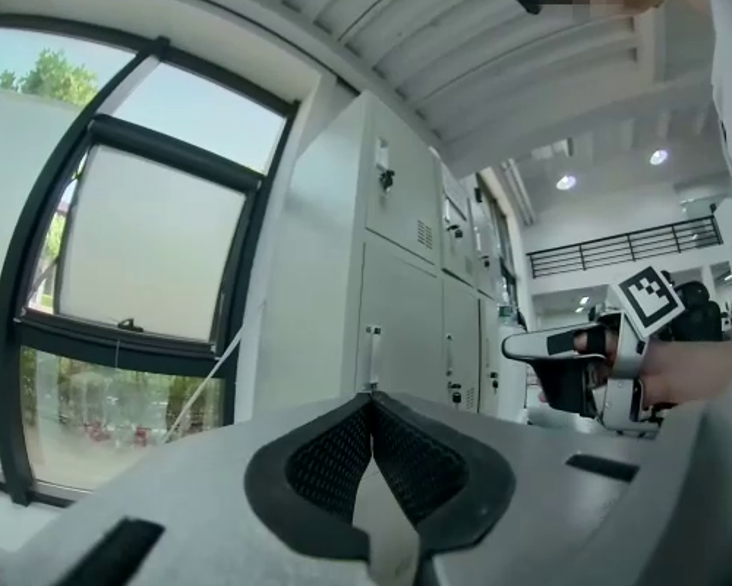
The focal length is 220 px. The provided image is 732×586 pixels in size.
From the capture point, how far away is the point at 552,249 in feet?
16.458

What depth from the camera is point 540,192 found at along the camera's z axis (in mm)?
5157

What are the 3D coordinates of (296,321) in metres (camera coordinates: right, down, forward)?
(-0.150, 0.062, 0.463)

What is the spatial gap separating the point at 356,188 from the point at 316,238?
140 millimetres

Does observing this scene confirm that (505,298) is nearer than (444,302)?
No

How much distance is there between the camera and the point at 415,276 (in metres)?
0.493

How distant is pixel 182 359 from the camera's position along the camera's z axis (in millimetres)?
673

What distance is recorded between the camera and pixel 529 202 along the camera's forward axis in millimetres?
5053

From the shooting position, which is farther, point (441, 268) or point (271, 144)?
point (271, 144)

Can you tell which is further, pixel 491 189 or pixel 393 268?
pixel 491 189

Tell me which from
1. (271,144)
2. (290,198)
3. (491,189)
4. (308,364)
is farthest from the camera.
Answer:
(491,189)

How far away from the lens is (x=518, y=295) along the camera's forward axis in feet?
17.019

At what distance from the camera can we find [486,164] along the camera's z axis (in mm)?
1560

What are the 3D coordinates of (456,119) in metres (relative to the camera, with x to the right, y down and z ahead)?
(0.744, -1.409, 1.447)

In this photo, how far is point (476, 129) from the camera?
1.503 meters

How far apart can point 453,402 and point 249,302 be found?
77.6cm

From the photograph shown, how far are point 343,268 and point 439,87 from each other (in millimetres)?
1758

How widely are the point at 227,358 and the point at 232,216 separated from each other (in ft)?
2.183

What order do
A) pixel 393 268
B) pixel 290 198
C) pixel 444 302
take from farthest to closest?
pixel 290 198 → pixel 444 302 → pixel 393 268

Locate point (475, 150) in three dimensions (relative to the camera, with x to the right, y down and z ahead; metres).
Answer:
(0.904, -1.168, 1.520)

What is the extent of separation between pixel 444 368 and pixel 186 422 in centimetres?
102.2

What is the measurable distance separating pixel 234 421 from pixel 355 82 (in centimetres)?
191.8

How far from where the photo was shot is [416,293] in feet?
1.606
